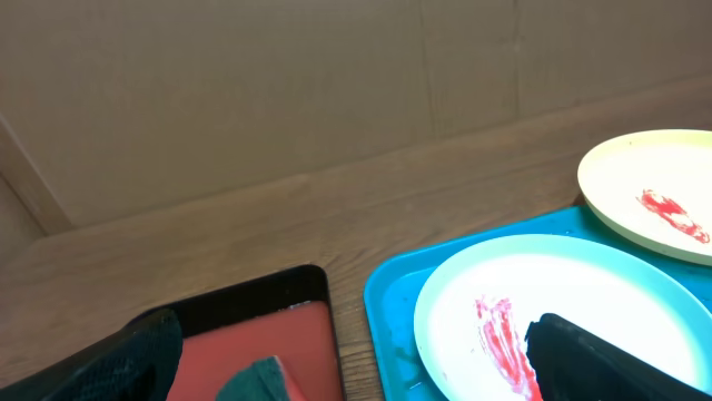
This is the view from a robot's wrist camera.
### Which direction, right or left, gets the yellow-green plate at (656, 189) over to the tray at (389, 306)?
left

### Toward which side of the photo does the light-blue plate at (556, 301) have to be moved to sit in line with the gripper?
left

